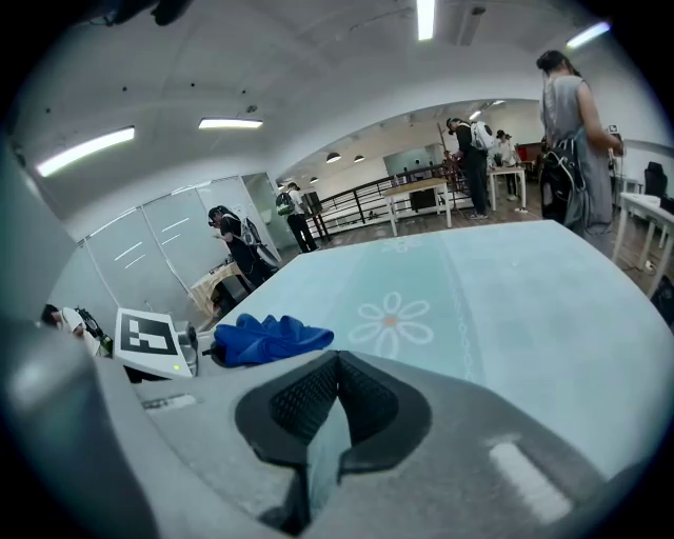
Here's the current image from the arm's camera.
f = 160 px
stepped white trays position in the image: no stepped white trays in view
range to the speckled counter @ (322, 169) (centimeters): not in frame
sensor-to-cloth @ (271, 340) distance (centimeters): 17.5
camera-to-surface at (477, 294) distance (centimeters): 25.9
